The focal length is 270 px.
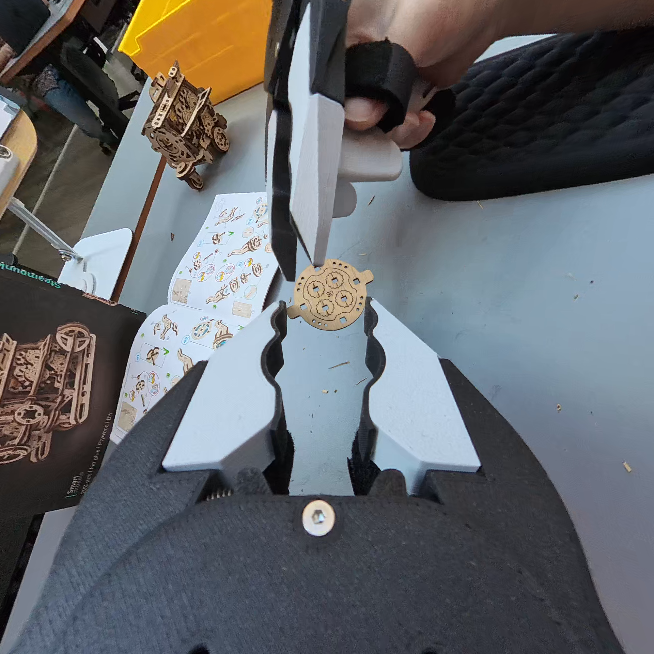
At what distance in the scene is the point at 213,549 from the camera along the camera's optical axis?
0.046 metres

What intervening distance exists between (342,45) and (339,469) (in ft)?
0.734

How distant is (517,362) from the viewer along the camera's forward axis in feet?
0.544

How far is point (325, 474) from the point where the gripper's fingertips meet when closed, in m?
0.123

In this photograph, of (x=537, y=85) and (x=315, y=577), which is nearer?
(x=315, y=577)

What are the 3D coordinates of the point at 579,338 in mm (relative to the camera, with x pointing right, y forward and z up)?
(145, 157, -7)

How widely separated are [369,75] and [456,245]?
0.412 feet

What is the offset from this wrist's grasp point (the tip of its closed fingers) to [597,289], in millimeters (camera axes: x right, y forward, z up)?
(159, 8, 7)

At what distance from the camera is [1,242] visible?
301.8 cm

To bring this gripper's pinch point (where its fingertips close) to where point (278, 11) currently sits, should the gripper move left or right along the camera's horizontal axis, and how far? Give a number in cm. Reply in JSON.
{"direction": "left", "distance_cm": 2.5}

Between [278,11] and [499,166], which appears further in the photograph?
[499,166]

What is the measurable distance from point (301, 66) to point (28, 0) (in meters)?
2.645

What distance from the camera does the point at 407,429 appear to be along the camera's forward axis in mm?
70

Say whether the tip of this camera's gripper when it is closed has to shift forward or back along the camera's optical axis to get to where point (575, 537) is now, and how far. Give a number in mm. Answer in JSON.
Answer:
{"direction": "back", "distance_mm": 102}

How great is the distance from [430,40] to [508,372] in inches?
6.98

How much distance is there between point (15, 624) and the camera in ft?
0.864

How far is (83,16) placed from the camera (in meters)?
1.455

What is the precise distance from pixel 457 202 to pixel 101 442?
1.318 feet

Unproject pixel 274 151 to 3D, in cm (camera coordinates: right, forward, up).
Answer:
(-3.0, 15.7, 10.1)

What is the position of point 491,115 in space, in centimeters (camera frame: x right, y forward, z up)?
(12.2, 20.4, 15.7)

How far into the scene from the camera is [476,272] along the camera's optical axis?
19.2 centimetres

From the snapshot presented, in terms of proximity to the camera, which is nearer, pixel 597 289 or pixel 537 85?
pixel 597 289

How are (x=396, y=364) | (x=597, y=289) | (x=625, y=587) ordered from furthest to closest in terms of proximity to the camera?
(x=597, y=289) > (x=625, y=587) > (x=396, y=364)

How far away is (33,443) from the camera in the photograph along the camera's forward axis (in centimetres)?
23.5

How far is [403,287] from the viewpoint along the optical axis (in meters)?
0.210

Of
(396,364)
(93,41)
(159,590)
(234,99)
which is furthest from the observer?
(93,41)

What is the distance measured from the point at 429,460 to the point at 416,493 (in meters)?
0.010
